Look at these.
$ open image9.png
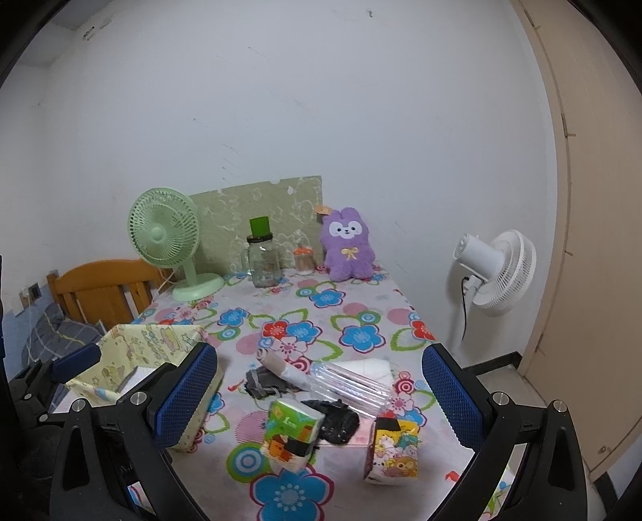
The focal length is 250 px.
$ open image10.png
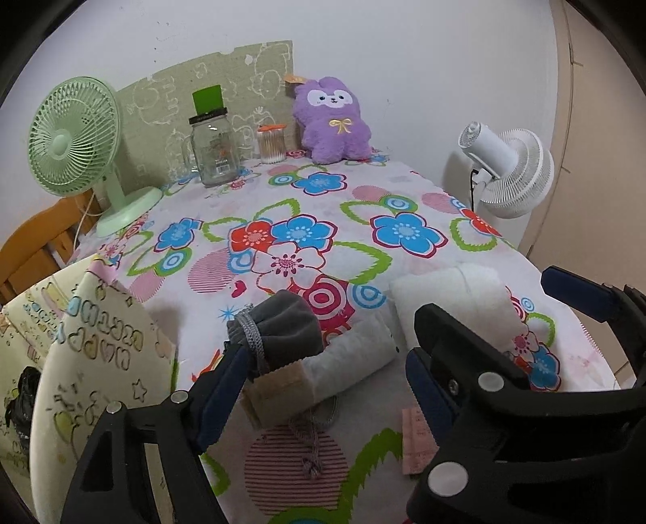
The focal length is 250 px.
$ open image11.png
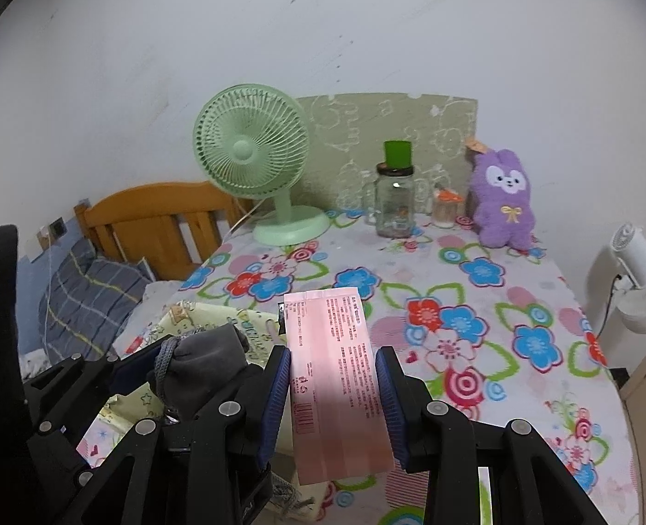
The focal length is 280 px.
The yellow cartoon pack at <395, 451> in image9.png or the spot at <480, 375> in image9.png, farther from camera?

The spot at <480, 375> in image9.png, I'd say.

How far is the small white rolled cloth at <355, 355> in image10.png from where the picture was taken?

About 131 mm.

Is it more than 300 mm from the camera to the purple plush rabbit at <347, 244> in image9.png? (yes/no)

Yes

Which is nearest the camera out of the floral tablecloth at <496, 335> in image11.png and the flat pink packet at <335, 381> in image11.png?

The flat pink packet is nearer the lens.

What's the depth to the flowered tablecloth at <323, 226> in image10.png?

Roughly 268 mm.

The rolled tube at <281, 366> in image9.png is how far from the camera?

Somewhere near 286 mm.

